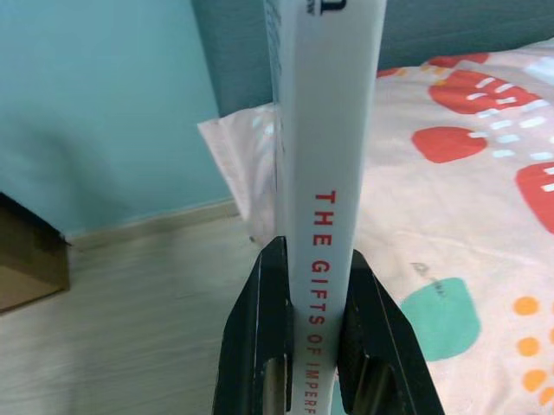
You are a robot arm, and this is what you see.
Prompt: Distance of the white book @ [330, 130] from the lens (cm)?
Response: Around 6 cm

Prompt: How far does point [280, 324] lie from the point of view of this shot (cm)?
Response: Around 7 cm

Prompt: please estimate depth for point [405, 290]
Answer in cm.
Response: Around 22 cm

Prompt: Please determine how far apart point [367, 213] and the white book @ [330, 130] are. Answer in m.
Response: Around 0.20 m

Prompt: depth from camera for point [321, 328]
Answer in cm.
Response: Around 8 cm

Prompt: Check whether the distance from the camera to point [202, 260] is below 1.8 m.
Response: Yes

